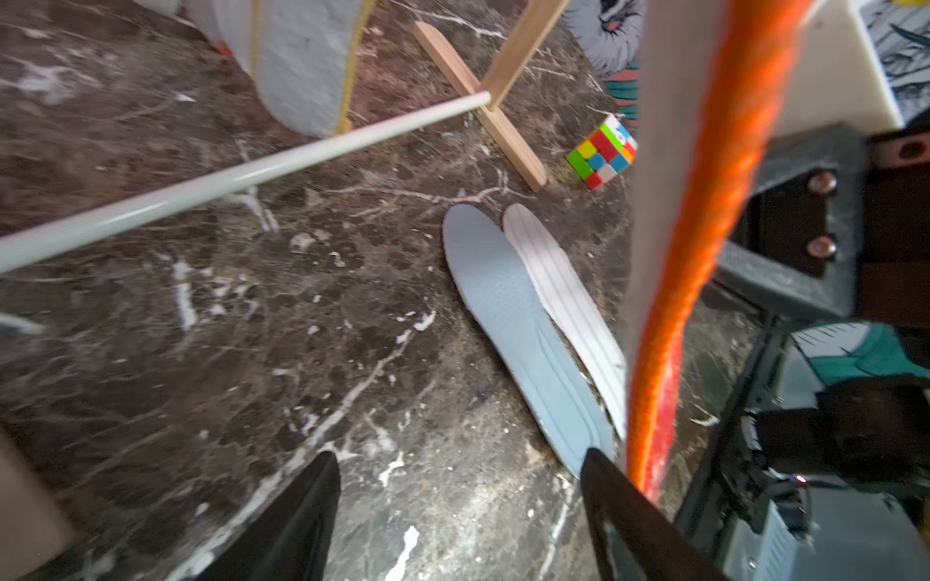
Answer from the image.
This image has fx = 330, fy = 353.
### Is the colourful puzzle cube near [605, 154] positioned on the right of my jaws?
Yes

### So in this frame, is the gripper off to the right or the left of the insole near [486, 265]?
Left

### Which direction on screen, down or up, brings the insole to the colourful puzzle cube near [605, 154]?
Up

